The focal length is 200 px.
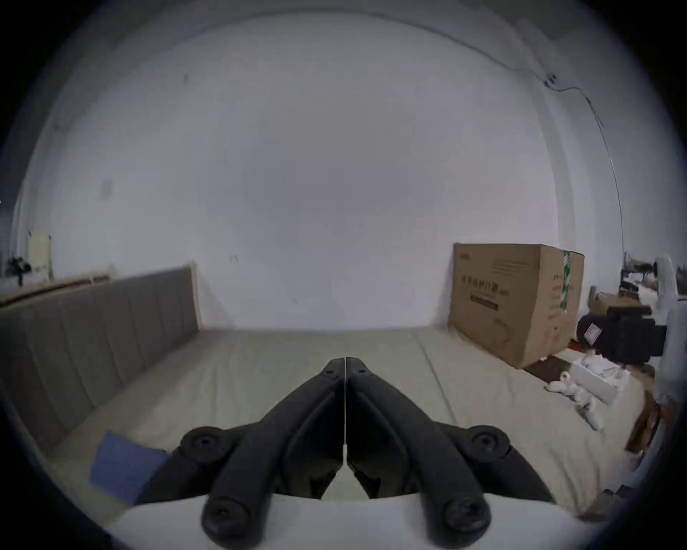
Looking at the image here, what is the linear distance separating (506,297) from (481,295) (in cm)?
17.8

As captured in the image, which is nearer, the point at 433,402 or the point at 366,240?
the point at 433,402

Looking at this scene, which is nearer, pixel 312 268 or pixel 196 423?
pixel 196 423

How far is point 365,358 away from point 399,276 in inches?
20.06

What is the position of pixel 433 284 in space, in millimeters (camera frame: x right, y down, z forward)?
(525, 52, 1119)

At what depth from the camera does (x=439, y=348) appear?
826 mm

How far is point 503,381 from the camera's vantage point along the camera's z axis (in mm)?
512

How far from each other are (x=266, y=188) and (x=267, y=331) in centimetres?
76.3

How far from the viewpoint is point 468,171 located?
1031 mm

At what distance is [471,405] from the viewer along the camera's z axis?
436 millimetres

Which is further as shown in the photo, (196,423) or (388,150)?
(388,150)

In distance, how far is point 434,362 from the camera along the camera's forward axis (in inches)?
28.25

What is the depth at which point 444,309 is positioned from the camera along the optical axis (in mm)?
1147

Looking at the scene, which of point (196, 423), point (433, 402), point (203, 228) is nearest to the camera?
point (196, 423)

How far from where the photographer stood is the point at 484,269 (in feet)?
2.778

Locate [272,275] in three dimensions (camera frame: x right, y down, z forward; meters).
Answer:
(-0.376, -0.003, 1.025)

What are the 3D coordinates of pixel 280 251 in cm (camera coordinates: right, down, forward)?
(-32.6, -12.5, 101.4)

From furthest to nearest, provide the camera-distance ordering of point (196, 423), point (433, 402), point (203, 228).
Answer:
point (203, 228), point (433, 402), point (196, 423)

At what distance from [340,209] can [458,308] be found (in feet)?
2.868

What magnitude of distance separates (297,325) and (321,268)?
0.337m

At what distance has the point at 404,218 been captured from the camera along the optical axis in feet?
3.447

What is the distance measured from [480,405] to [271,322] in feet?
3.346

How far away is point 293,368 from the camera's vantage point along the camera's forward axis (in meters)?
0.688
